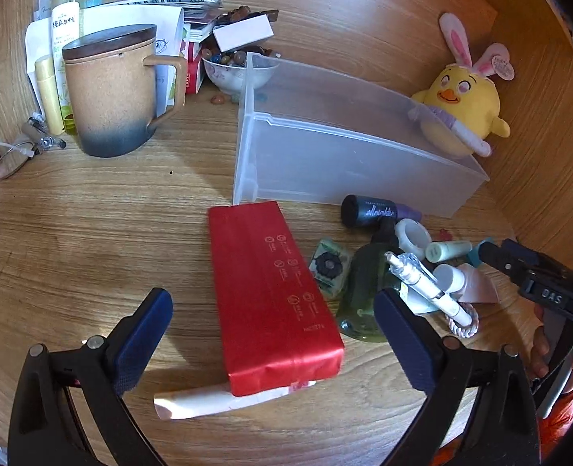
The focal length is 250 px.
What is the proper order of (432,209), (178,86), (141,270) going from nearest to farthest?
(141,270), (178,86), (432,209)

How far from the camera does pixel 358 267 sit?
0.465ft

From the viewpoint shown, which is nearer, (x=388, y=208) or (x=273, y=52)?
(x=388, y=208)

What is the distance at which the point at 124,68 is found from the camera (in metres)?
0.124

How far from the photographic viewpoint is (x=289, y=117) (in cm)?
29.4

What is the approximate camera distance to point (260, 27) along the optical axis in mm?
228

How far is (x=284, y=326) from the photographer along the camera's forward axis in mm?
111

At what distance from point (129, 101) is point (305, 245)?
0.186 metres

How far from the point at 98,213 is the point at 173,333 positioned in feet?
0.365

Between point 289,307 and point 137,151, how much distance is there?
200mm

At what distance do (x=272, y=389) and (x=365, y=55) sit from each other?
1.539 feet

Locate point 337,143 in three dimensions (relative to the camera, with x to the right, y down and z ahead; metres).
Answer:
(0.034, -0.058, 0.152)

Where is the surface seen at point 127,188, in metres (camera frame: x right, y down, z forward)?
(-0.130, -0.035, 0.169)

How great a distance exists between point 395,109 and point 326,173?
212 millimetres

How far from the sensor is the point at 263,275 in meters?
0.135

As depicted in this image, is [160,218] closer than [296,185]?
Yes

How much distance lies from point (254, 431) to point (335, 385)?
0.055 m

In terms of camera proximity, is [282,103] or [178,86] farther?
[282,103]

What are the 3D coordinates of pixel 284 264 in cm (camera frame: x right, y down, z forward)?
(-0.1, 1.8, 14.4)

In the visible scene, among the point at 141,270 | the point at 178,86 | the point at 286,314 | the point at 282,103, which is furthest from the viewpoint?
the point at 282,103

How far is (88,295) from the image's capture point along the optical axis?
11.5 centimetres

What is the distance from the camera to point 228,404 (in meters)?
0.096

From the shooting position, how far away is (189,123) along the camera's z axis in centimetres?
24.0
